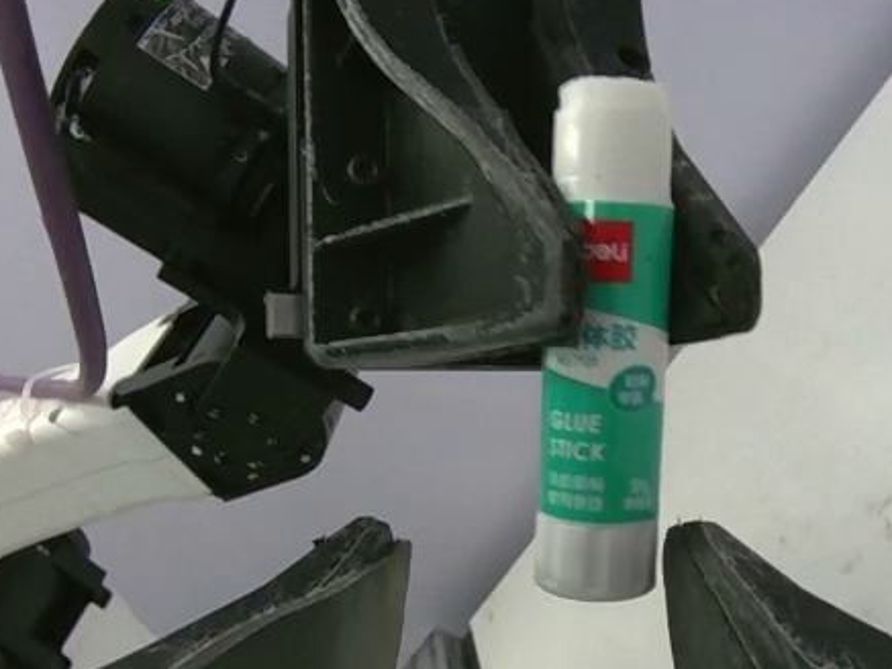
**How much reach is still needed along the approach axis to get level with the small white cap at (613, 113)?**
3 centimetres.

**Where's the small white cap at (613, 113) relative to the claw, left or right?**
Right.

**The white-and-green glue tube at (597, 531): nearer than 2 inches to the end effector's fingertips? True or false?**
True.

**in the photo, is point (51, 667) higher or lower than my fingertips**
Lower.

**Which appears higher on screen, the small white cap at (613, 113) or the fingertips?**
The small white cap at (613, 113).

